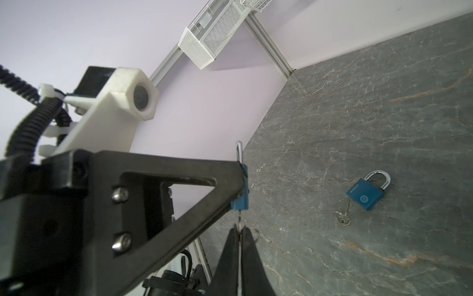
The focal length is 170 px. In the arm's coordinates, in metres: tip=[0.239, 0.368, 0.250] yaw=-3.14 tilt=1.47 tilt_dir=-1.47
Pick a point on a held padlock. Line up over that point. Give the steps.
Held padlock: pixel (241, 202)
Where the gripper would land: (237, 237)
Gap right in the picture ≈ 0.013 m
Gap up in the picture ≈ 0.011 m
Picture right, in the arm's axes = (cos(yaw), sin(yaw)) = (cos(-3.14), sin(-3.14)) = (-1.000, -0.002)
Picture up, in the arm's axes = (-sin(yaw), cos(yaw)) = (0.002, -1.000)
Move = gap right · picture right + gap up · picture up = 0.013 · (-1.000, -0.002) + 0.011 · (0.002, -1.000) = (-0.013, -0.011) m
Goal = tip + move = (0.239, 0.368) + (-0.013, -0.011) = (0.226, 0.357) m
Distance to move = √((-0.013)² + (-0.011)²) = 0.017 m
Lined up already (within 0.02 m)? 0.017 < 0.02, so yes
